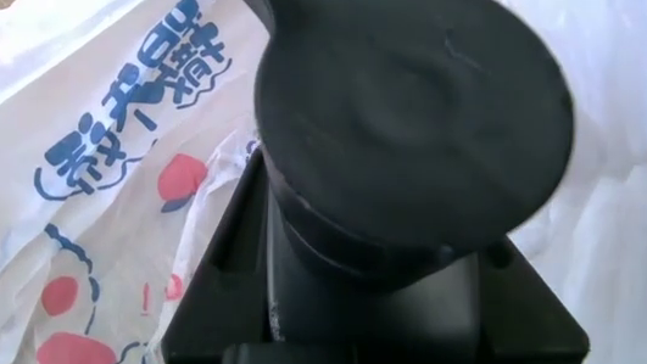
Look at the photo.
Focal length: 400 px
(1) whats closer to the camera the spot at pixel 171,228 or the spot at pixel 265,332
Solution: It's the spot at pixel 265,332.
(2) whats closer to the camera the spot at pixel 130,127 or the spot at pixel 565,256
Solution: It's the spot at pixel 565,256.
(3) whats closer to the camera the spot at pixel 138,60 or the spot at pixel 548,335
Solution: It's the spot at pixel 548,335.
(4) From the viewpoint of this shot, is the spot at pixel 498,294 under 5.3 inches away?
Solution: Yes.
